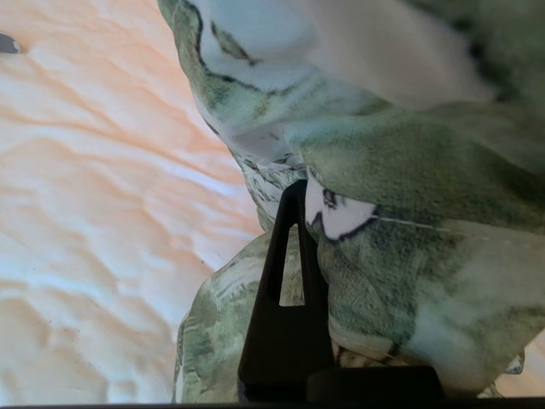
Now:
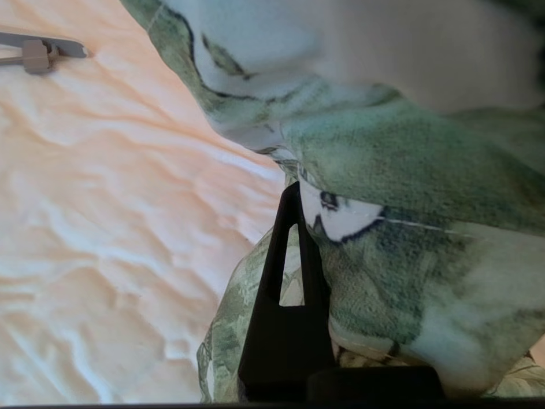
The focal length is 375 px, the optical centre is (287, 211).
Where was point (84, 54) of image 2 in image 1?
[15, 49]
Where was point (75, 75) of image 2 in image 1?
[4, 73]
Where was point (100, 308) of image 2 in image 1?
[29, 346]
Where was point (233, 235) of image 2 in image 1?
[188, 257]
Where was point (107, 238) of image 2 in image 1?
[40, 263]
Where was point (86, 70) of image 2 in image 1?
[18, 68]
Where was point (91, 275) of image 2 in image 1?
[18, 307]
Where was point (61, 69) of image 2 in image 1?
out of view
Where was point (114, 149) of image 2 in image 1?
[50, 160]
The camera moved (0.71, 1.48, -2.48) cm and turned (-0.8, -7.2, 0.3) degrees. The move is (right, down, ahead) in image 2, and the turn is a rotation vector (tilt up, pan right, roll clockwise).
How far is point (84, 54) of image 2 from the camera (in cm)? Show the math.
Same point in image 1: (15, 49)
Lens distortion: small
With the camera's turn undone = (15, 49) rotated by (0.8, 7.2, -0.3) degrees = (79, 57)
Parallax in x = 79 − 84 = -5 px, too small to triangulate
Depth by eye ≈ 49.0 cm
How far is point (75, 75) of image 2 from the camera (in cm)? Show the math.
Same point in image 1: (4, 73)
Lens distortion: small
With the camera's turn undone = (4, 73) rotated by (0.8, 7.2, -0.3) degrees = (70, 80)
Parallax in x = 70 − 75 = -5 px, too small to triangulate
Depth by eye ≈ 47.4 cm
